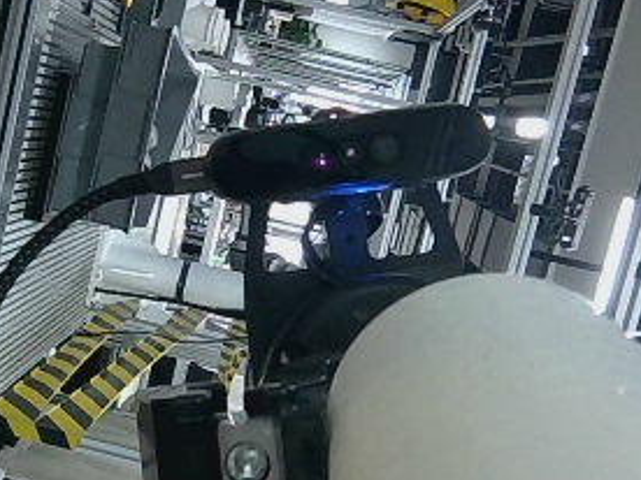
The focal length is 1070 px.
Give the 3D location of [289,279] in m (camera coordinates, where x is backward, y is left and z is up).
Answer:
(-0.328, 0.010, -0.012)

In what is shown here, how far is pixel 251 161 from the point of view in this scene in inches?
13.48

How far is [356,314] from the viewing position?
31.4 cm

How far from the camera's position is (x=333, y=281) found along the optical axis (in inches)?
12.74

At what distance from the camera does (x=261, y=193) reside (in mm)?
338

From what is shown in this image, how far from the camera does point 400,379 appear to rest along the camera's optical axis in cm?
19.8

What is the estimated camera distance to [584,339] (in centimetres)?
20.0

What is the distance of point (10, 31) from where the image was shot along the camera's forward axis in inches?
69.04

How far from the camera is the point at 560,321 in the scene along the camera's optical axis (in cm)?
20.8

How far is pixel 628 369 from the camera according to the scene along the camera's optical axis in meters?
0.188
